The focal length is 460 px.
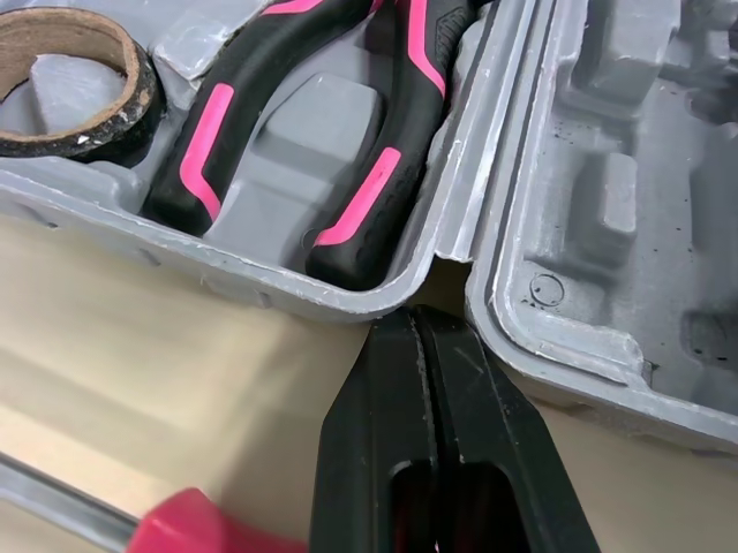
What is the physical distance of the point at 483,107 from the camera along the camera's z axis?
0.096m

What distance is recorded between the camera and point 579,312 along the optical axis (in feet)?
0.311

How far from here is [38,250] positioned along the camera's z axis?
9.4cm

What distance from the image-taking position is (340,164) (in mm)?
99

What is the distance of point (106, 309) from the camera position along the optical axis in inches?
3.59

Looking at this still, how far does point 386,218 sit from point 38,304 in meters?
0.072

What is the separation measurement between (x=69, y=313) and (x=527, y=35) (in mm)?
119

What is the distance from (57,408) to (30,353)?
1.3 cm

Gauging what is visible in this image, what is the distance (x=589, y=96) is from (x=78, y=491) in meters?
0.142

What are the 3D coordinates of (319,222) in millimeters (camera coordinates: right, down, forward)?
(-11, -12, 97)

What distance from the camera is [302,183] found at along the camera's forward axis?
9.9 cm

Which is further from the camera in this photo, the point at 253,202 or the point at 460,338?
the point at 253,202

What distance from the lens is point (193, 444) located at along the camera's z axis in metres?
0.083

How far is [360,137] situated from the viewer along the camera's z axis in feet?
0.336

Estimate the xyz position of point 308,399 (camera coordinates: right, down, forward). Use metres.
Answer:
(-0.012, 0.023, 0.087)

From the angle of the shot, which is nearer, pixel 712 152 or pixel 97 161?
pixel 97 161

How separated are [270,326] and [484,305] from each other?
4.3 centimetres

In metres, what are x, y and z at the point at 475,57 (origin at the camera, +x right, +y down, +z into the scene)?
(0.024, -0.052, 0.105)

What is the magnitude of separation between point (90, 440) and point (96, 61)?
0.277ft

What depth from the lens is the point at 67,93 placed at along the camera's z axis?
0.099 metres

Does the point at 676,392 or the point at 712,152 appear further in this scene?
the point at 712,152
